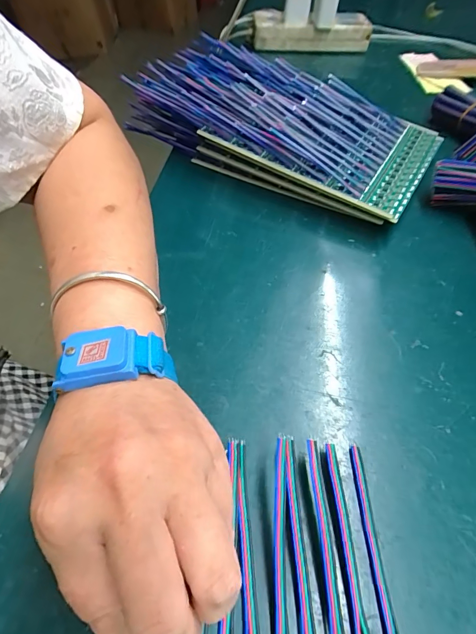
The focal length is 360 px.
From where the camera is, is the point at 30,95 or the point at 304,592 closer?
the point at 304,592

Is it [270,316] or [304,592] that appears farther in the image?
[270,316]

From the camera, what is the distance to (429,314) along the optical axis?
0.893ft

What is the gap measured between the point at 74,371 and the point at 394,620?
18.3 cm

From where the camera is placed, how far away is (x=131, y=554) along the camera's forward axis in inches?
4.58

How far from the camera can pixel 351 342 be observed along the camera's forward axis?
254 mm

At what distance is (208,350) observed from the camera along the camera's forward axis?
0.246 metres

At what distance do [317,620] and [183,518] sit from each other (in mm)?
92

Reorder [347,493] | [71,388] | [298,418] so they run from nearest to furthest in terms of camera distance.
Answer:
[71,388] < [347,493] < [298,418]

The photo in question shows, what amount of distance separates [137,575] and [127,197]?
0.212 m

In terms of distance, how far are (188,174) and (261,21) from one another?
1.533 ft

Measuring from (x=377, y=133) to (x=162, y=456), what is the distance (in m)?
0.396

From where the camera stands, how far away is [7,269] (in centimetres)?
45.4

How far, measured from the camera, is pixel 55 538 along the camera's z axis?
0.385ft

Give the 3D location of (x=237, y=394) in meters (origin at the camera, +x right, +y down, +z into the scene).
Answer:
(0.000, 0.049, 0.227)

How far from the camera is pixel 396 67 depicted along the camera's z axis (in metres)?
0.606

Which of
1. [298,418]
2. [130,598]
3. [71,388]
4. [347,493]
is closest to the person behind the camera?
[130,598]

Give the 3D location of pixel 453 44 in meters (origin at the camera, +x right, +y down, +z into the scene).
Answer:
(0.437, -0.552, 0.730)

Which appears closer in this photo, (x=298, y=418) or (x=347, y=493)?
(x=347, y=493)

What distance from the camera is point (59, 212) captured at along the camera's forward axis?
22.9 centimetres

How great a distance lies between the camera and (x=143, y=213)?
250 millimetres

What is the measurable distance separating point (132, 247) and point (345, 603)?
0.717ft

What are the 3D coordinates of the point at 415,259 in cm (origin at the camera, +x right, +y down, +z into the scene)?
(15.2, -4.9, 30.9)
